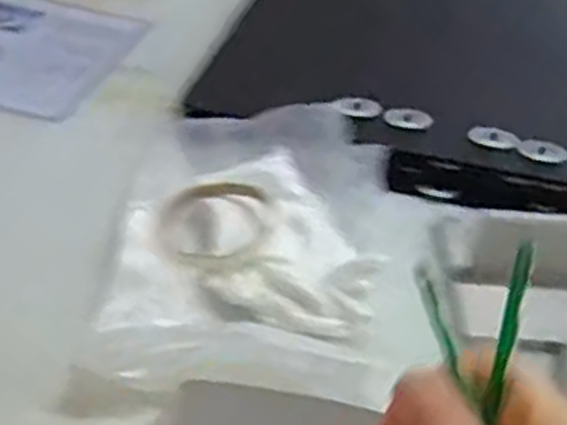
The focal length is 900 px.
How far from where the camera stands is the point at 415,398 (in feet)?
0.804

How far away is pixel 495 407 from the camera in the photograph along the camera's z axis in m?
0.242

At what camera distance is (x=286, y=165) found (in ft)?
2.277

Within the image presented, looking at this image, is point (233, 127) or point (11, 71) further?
point (11, 71)

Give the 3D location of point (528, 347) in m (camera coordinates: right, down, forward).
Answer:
(0.167, 0.092, 0.613)

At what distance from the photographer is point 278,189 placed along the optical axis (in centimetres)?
68.0

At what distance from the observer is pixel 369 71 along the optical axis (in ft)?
3.025

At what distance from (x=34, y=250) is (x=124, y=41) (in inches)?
12.49

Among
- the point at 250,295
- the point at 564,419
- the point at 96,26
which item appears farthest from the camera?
the point at 96,26

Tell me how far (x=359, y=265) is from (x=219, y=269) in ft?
0.330

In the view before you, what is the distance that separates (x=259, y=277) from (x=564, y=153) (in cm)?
28.7

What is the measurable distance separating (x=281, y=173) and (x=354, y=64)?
298 millimetres

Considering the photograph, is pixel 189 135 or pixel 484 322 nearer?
pixel 484 322

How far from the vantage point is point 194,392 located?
1.454 ft

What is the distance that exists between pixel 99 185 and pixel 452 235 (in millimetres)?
273

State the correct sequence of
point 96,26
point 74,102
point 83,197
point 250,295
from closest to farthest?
point 250,295 < point 83,197 < point 74,102 < point 96,26

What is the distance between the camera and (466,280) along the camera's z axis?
2.149ft

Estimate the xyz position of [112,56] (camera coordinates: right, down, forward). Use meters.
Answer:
(-0.165, -0.149, 0.875)

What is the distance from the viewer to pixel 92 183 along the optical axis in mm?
684

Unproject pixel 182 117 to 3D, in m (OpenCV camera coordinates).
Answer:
(-0.082, -0.076, 0.728)

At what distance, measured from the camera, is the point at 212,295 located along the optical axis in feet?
2.014

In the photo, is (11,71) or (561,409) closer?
(561,409)

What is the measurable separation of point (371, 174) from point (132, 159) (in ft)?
0.612
